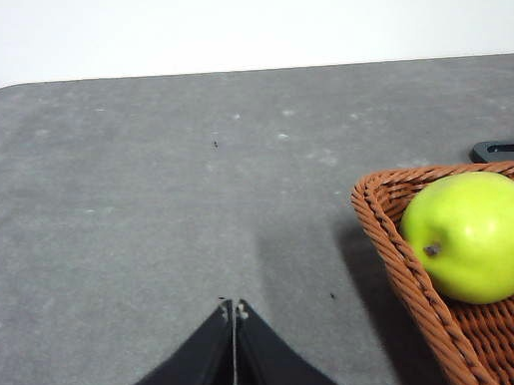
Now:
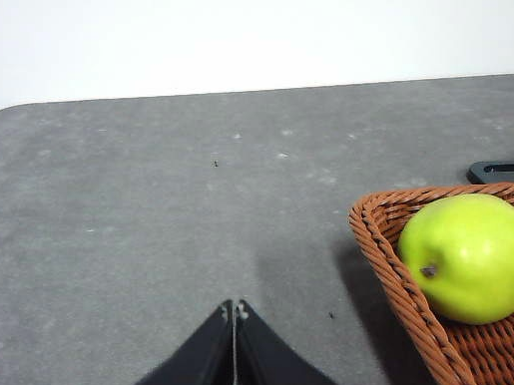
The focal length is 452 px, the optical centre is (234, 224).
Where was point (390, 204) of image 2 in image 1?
[393, 183]
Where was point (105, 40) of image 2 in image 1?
[102, 17]
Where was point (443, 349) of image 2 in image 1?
[447, 327]
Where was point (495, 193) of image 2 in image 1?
[500, 172]
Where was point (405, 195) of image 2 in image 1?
[408, 174]
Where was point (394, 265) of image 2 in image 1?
[397, 244]
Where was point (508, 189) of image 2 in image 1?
[513, 167]
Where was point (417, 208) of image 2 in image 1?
[420, 187]
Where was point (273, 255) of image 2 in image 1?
[274, 236]
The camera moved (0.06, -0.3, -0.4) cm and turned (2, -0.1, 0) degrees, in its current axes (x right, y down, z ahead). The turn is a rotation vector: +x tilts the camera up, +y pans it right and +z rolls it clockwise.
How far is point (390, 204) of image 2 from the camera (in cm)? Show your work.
Same point in image 1: (393, 183)
Lens distortion: small
Corrected for the turn = (393, 183) rotated by (-2, 0.1, 0) degrees = (393, 199)
Shift in y = 199 − 204 = -5 px, too small to triangulate
Depth by eye ≈ 30.3 cm
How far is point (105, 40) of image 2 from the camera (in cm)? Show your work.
Same point in image 1: (102, 17)
Lens distortion: small
Corrected for the turn = (102, 17) rotated by (-2, 0.1, 0) degrees = (105, 36)
Shift in y = 36 − 40 = -4 px, too small to triangulate
Depth by eye ≈ 68.2 cm
